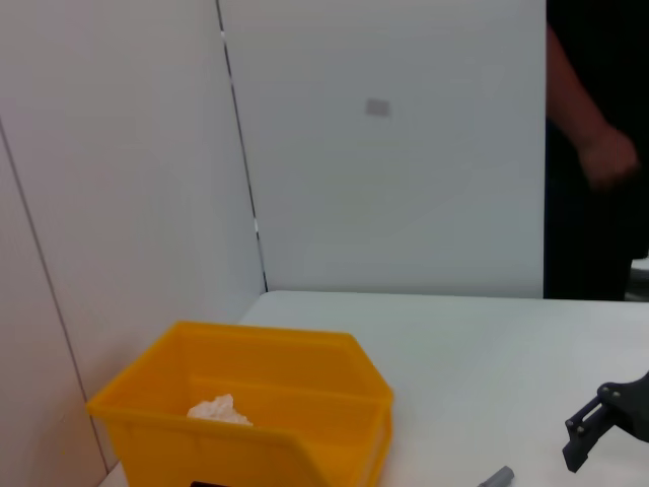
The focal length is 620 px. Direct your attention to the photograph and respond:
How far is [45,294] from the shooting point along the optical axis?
0.524 m

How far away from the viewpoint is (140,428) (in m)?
0.491

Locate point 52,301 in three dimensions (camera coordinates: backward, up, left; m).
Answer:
(-0.532, -0.048, 0.226)

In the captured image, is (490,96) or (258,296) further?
(258,296)

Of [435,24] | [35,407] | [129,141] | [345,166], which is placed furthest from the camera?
[345,166]

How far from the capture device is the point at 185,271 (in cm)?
72.9

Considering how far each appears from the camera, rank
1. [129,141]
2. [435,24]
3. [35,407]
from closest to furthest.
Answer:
[35,407]
[129,141]
[435,24]

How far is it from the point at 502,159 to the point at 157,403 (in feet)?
1.647

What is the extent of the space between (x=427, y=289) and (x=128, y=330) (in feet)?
1.375

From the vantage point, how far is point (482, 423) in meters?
0.602

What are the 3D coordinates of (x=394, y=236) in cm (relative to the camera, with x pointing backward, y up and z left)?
(-85.3, 1.3, -10.7)

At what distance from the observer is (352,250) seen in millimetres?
877

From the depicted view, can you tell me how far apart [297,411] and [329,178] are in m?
0.363

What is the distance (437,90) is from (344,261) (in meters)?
0.268

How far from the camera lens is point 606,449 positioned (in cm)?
55.0

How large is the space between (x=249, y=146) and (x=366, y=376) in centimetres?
42.4

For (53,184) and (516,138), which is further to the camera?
(516,138)

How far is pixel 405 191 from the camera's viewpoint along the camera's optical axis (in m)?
0.826

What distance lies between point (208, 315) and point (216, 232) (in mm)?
107

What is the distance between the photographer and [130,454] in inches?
20.08

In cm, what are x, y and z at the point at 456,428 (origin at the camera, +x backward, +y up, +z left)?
(-59.8, -17.6, -13.4)

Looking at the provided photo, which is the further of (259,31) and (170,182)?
(259,31)

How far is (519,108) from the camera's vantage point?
0.754m
